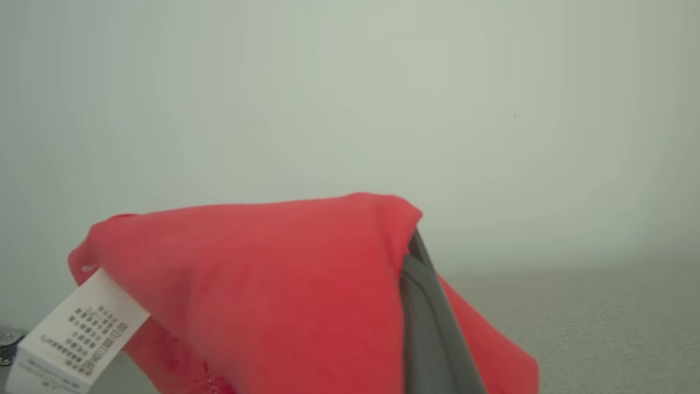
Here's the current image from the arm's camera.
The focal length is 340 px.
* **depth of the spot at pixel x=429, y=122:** 701 millimeters.
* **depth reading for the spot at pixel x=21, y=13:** 641 millimeters.
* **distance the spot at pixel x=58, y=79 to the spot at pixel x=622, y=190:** 1183 millimeters.
